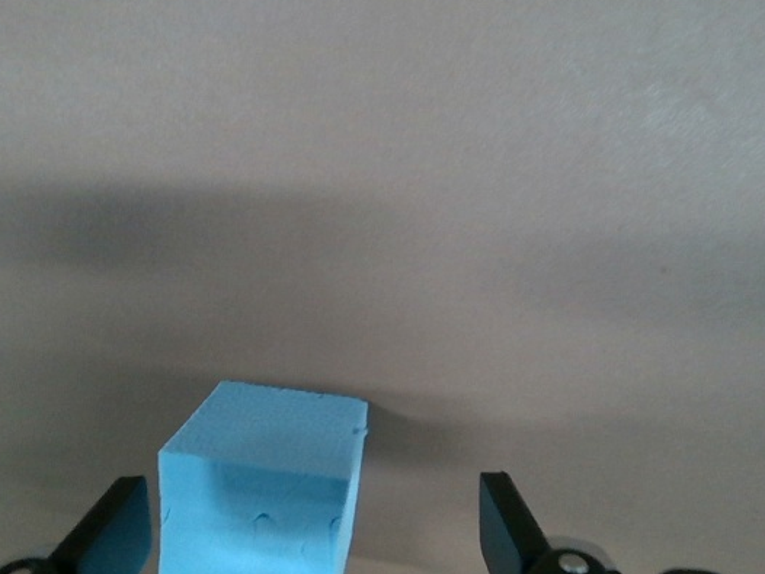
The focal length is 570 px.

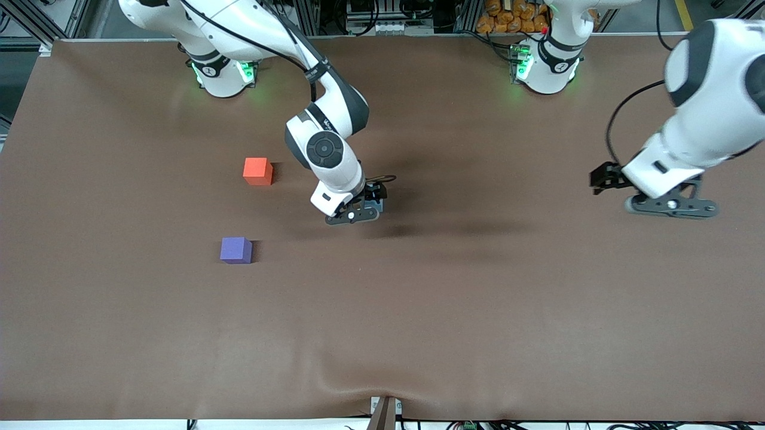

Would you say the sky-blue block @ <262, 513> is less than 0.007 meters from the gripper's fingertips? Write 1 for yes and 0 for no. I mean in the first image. 0
